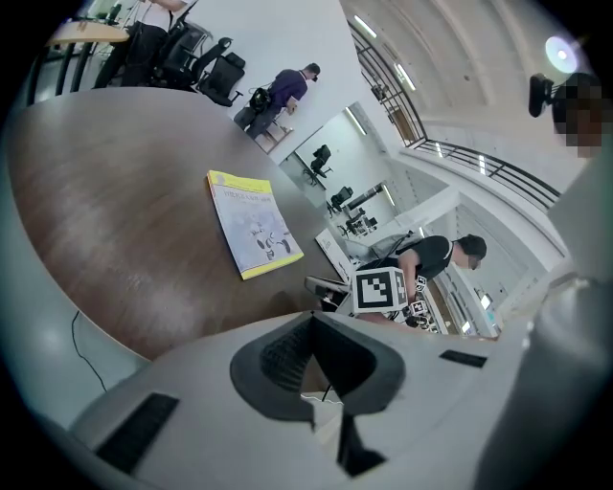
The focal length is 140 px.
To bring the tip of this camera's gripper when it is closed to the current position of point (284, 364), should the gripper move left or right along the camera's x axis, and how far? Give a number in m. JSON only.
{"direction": "left", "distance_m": 0.022}

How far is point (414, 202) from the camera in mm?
4115

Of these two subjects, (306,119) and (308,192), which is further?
(308,192)

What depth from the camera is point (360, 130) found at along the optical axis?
12.235 ft

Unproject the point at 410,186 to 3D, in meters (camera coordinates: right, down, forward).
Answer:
(3.193, -1.755, 3.838)

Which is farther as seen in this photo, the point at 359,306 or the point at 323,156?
the point at 323,156

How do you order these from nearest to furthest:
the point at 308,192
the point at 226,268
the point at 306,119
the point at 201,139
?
the point at 226,268 < the point at 201,139 < the point at 306,119 < the point at 308,192

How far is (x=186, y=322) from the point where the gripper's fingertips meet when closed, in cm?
18.2

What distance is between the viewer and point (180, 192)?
212 millimetres

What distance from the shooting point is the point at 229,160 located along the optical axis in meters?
0.38

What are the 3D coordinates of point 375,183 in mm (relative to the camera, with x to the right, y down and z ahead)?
(2466, -2158, 4830)

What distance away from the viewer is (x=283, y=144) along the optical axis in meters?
2.16

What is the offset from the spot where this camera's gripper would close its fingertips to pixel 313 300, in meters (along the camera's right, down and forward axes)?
(0.006, 0.114, 0.279)

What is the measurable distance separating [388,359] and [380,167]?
5.70 m

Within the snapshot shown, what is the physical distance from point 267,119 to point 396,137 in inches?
142.95

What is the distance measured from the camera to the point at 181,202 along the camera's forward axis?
20.8 cm

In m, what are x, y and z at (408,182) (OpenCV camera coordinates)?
(3.137, -1.878, 3.839)

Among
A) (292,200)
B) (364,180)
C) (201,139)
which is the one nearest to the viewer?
(201,139)

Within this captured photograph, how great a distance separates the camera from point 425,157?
238.1 cm

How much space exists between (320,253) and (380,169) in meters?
5.32

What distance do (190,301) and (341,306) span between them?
228 mm

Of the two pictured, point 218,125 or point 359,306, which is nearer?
point 359,306

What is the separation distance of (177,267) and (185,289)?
3.4cm

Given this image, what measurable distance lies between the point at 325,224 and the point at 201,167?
637mm

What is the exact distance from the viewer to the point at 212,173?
280 mm

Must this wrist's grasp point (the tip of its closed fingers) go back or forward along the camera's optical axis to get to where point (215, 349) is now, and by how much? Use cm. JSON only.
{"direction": "back", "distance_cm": 5.7}

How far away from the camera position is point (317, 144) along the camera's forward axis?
404.6cm
